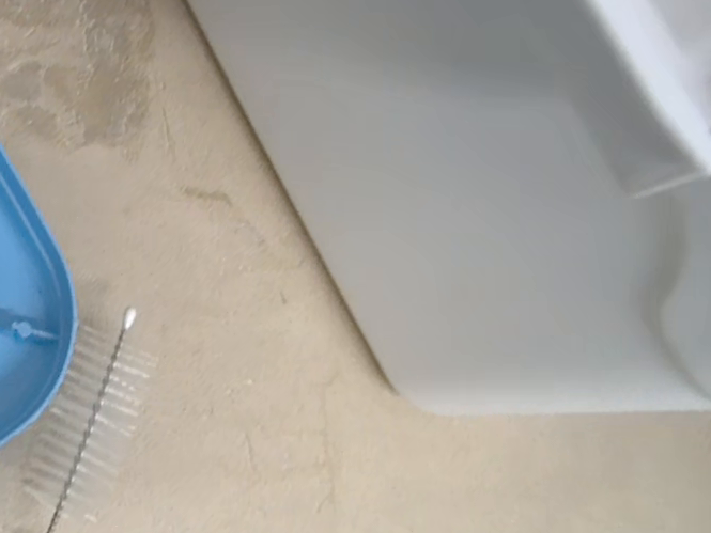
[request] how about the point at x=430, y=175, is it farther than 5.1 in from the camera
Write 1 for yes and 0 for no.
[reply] 1
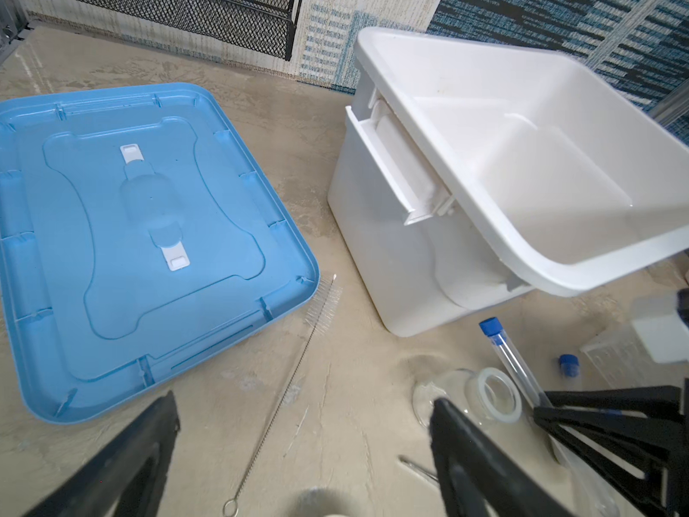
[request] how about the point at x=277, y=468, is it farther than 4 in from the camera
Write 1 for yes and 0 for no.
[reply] 1
